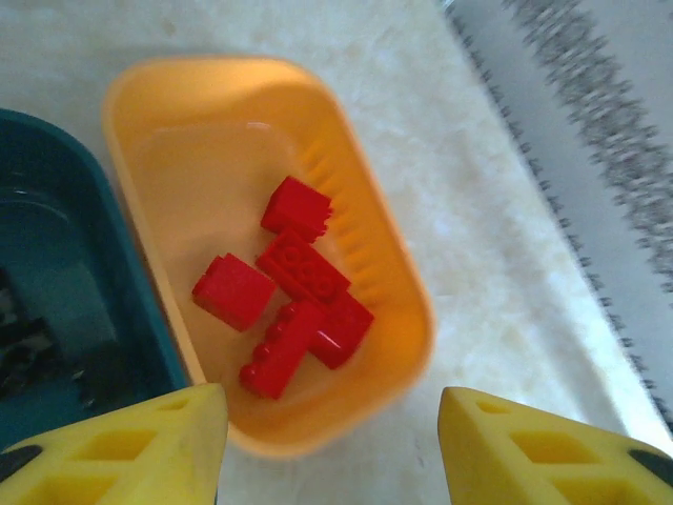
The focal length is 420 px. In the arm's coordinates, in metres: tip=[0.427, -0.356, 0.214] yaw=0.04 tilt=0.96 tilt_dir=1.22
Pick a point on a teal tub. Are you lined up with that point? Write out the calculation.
Teal tub: pixel (53, 210)
Spot straight below the gripper: (179, 421)
Gap right in the image: about -0.093 m
Gap up in the image: about 0.118 m
Image right, in the arm's axes = (cos(yaw), sin(yaw)) = (cos(0.04), sin(0.04)) = (0.999, 0.040)
Image up, in the arm's axes = (-sin(yaw), cos(yaw)) = (-0.040, 0.999)
Move = gap right * image right + gap up * image up = -0.093 * (0.999, 0.040) + 0.118 * (-0.040, 0.999) = (-0.098, 0.114) m
New position = tip + move = (0.427, -0.356) + (-0.098, 0.114) = (0.329, -0.242) m
Distance to move = sqrt((-0.098)^2 + 0.114^2) = 0.150 m
Lined up (within 0.02 m)? 0.150 >= 0.02, so no
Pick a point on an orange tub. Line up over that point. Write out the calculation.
Orange tub: pixel (347, 200)
Spot straight below the gripper: (179, 421)
Gap right in the image: about 0.094 m
Gap up in the image: about 0.159 m
Image right, in the arm's axes = (cos(yaw), sin(yaw)) = (cos(0.04), sin(0.04)) = (0.999, 0.040)
Image up, in the arm's axes = (-sin(yaw), cos(yaw)) = (-0.040, 0.999)
Move = gap right * image right + gap up * image up = 0.094 * (0.999, 0.040) + 0.159 * (-0.040, 0.999) = (0.088, 0.163) m
New position = tip + move = (0.427, -0.356) + (0.088, 0.163) = (0.515, -0.193) m
Distance to move = sqrt(0.088^2 + 0.163^2) = 0.185 m
Lined up to begin with (within 0.02 m)? 0.185 >= 0.02, so no
